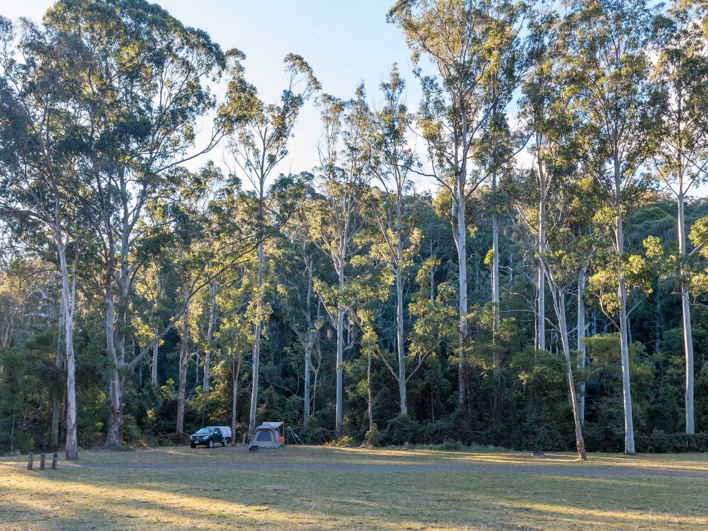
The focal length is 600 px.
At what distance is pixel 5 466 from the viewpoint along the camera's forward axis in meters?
19.4

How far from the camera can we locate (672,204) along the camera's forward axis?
64288mm

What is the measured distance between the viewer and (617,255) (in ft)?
87.9

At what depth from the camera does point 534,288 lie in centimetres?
4502

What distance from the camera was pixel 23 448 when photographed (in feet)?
106

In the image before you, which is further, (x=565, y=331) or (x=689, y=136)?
(x=689, y=136)

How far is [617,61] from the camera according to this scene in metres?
28.2

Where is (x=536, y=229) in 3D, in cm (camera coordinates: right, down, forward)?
(1033, -206, 3373)

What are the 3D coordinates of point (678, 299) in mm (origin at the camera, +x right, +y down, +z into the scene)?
(25339, 2684, 46361)

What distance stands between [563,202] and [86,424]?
2788 cm

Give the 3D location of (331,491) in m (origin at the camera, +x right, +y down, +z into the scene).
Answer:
(-0.50, 4.97, 13.11)

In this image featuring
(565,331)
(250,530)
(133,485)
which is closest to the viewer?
(250,530)

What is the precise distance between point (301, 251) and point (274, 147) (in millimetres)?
14379

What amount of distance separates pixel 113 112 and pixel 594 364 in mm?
27906

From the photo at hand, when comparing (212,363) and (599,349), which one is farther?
(212,363)

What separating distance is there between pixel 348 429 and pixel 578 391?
50.8 feet

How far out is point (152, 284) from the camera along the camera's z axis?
43.3 m

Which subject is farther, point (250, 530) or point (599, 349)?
point (599, 349)

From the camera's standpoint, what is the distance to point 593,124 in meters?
28.7

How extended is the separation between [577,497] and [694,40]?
24465 mm

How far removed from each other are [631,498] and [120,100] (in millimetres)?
27418

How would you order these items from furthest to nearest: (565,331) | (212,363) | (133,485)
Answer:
1. (212,363)
2. (565,331)
3. (133,485)

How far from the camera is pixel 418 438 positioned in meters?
31.6
